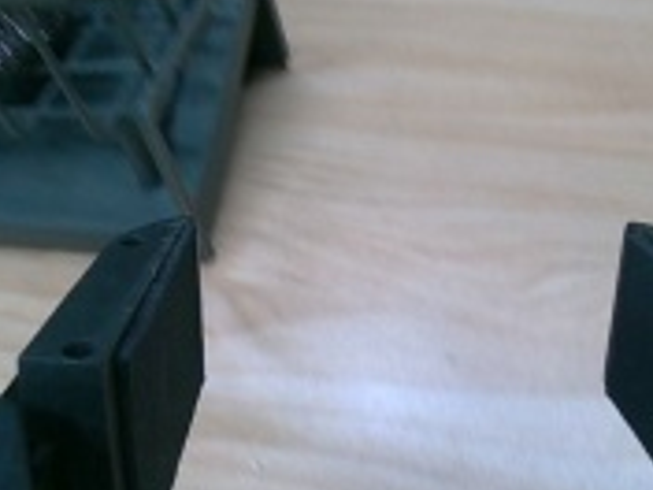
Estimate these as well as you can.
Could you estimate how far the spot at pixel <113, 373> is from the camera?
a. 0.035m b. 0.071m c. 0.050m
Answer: b. 0.071m
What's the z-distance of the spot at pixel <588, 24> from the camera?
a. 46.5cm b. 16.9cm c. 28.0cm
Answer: c. 28.0cm
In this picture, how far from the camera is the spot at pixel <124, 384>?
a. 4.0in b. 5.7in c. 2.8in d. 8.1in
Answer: c. 2.8in
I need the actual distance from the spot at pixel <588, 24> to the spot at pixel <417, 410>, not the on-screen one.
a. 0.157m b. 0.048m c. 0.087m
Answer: a. 0.157m
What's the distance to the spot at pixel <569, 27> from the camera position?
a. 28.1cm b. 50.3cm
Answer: a. 28.1cm
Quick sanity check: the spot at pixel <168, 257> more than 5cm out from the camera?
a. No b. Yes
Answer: b. Yes
